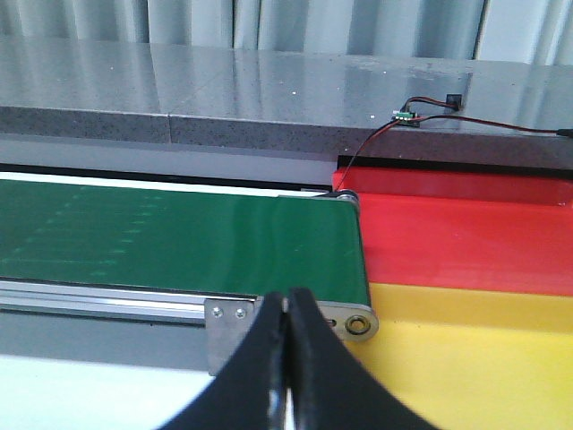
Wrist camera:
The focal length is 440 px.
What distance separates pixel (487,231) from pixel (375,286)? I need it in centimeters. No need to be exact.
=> It comes to 21 centimeters.
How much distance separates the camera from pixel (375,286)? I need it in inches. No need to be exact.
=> Maybe 15 inches.
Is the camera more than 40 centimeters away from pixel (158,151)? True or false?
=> true
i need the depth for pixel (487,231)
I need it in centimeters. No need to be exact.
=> Looks like 51 centimeters.
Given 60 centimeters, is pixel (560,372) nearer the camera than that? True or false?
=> true
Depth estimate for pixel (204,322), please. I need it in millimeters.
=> The camera is 301 millimeters from pixel (204,322).
